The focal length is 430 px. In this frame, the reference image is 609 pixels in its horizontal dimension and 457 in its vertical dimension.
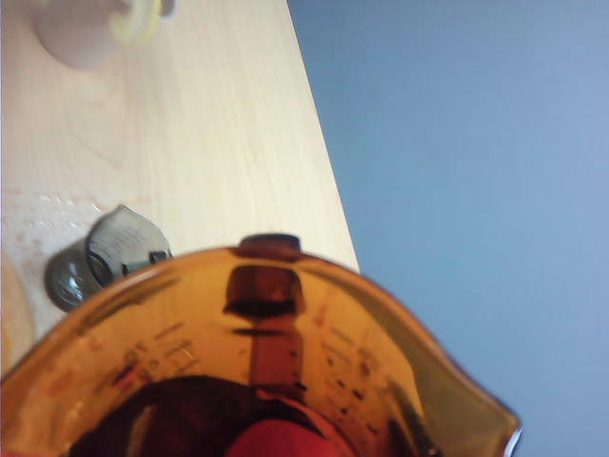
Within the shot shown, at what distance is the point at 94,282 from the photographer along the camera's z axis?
0.261 meters

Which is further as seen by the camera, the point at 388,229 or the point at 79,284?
the point at 388,229

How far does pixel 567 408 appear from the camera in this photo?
499mm

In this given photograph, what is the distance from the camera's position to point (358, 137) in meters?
0.681

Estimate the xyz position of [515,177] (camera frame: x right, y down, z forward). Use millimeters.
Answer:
(258, -62, 546)

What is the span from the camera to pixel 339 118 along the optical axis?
2.306 feet

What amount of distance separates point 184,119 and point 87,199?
0.514 ft

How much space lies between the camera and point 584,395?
1.610ft

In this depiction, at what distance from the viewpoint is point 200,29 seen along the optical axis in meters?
0.532

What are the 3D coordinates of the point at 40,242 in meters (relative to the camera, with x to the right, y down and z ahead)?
(-0.181, 0.010, 0.292)

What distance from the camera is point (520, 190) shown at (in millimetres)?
542

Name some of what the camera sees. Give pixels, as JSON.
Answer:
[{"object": "cup", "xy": [265, 324]}]

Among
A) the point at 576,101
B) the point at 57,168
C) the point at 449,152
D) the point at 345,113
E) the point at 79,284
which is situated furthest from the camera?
the point at 345,113

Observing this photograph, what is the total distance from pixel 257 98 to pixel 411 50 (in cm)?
24.1

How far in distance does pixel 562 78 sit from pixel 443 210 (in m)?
0.210

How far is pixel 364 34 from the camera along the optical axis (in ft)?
2.249

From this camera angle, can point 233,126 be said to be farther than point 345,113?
No

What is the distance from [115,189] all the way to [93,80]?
101 mm
